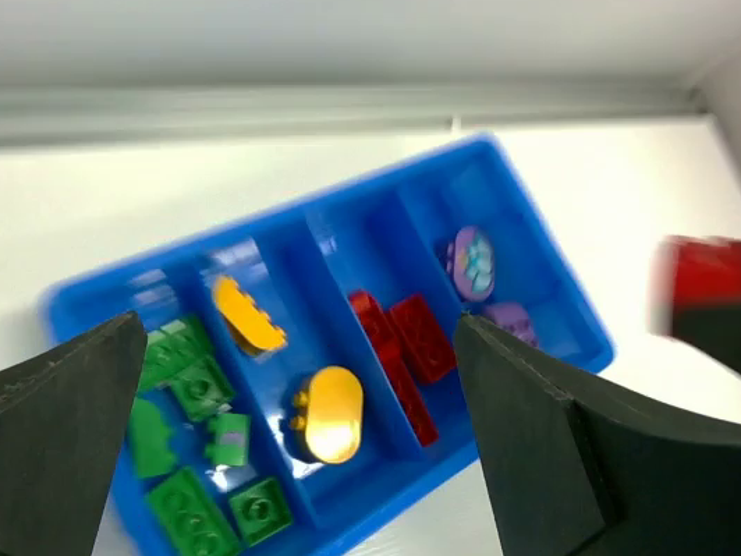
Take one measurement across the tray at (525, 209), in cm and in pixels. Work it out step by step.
Physical size ≈ 19.7 cm
Edge pixels: (282, 208), (396, 515)
Size in the image = √((396 − 282)² + (515 − 208)²) = 327 px
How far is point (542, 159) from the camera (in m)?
0.570
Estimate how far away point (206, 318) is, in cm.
36.3
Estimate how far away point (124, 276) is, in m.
0.307
